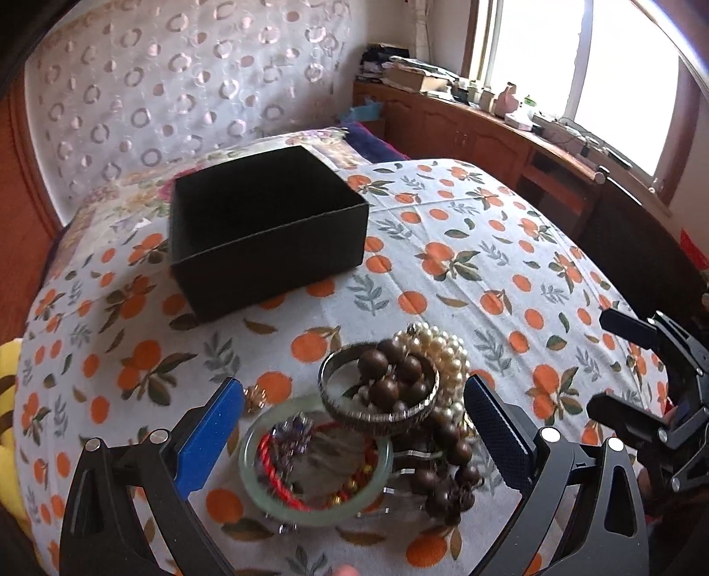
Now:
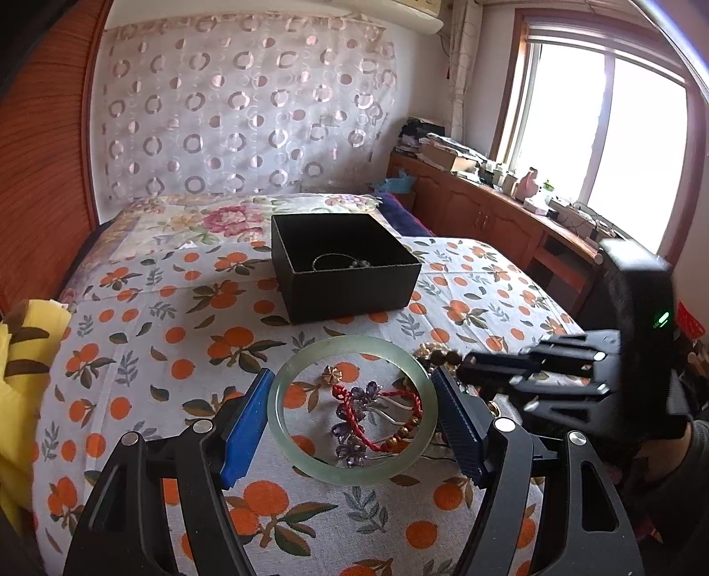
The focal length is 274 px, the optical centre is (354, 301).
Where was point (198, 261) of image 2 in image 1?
[114, 258]
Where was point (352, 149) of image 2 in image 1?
[311, 84]
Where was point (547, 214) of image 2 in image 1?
[532, 129]
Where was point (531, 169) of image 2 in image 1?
[508, 84]
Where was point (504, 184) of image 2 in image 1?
[480, 101]
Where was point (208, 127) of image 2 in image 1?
[153, 97]
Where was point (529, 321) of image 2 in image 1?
[534, 260]
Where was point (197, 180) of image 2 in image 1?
[153, 152]
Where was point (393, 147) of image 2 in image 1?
[355, 76]
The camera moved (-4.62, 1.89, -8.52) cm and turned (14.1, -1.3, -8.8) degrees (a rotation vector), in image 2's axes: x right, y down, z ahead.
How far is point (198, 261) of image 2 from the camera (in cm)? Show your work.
In image 1: (114, 258)
Lens distortion: too large to triangulate
Depth by eye ≈ 30.3 cm
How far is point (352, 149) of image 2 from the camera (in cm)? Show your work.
In image 1: (311, 84)
Lens distortion: too large to triangulate
Depth by eye ≈ 195.2 cm
